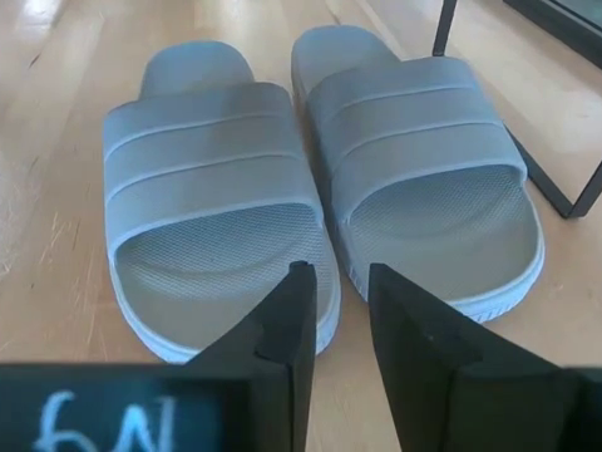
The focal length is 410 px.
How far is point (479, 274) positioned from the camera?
17.7cm

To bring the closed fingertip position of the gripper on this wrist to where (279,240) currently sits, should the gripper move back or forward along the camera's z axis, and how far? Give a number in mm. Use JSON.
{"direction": "forward", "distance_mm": 78}

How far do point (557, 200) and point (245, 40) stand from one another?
0.301 m

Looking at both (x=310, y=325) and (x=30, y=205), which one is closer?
(x=310, y=325)

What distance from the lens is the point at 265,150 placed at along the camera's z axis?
0.597 feet

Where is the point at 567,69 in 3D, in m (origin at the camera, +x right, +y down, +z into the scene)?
(0.221, -0.130, 0.337)

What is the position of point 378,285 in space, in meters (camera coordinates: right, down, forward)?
(0.018, 0.014, 0.094)

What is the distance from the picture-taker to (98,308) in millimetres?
189

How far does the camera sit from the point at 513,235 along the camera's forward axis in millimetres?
190

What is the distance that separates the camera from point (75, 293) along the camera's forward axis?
195 millimetres

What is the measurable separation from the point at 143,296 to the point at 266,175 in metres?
0.074

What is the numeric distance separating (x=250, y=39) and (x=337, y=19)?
0.099 meters

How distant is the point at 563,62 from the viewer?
348mm

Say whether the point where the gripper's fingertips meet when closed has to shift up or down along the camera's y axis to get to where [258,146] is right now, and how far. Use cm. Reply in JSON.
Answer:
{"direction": "up", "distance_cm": 5.4}

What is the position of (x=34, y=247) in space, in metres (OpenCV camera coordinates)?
(-0.141, 0.012, 0.214)

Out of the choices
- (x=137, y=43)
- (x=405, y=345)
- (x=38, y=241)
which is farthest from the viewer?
(x=137, y=43)

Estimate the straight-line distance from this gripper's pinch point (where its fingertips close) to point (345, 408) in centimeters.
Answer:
7.1

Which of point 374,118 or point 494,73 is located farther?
point 494,73

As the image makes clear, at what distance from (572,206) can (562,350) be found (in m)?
0.091

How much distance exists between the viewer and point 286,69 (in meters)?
0.346

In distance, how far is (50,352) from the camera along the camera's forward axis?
0.174 metres

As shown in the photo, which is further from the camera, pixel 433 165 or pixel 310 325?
pixel 433 165

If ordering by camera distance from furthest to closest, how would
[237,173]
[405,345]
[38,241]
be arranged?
[38,241]
[237,173]
[405,345]

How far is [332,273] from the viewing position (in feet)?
0.574

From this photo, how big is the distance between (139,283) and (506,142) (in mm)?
180

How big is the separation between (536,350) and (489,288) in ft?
0.111

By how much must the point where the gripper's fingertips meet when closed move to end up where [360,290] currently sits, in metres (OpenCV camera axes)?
(0.016, 0.011, 0.074)
